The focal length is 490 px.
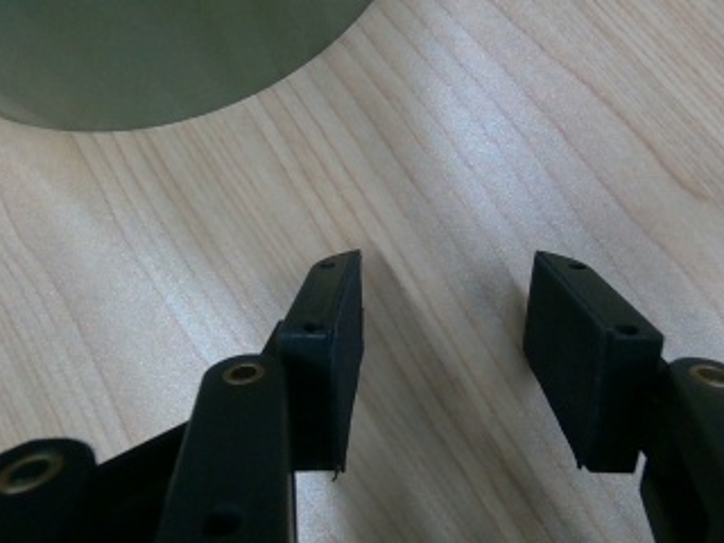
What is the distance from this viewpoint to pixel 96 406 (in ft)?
0.38

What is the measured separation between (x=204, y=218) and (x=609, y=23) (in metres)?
0.12

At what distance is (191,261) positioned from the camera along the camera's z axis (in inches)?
4.78

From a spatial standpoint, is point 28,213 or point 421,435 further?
point 28,213

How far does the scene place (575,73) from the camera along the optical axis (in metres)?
0.12

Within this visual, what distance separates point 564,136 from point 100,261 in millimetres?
118

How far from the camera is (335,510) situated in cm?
10.5

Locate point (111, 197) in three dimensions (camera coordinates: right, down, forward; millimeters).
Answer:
(-62, -18, 127)

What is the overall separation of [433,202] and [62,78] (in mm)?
85

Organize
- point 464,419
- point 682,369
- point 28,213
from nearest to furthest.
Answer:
point 682,369 < point 464,419 < point 28,213

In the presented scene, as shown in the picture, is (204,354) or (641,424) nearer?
(641,424)

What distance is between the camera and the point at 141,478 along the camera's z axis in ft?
0.21

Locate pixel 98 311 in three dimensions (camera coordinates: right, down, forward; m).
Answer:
(-0.062, 0.009, 0.121)

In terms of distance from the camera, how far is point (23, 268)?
0.12 meters

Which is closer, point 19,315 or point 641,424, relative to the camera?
point 641,424

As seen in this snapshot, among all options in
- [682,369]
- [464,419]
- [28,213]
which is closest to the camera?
[682,369]

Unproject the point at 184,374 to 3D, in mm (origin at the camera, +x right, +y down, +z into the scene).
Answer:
(-40, 23, 115)

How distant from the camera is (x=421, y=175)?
0.12m

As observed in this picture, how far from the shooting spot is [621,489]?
9.9 cm

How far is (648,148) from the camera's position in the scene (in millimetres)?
116

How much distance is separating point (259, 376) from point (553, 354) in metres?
0.05

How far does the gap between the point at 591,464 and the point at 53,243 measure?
128 millimetres
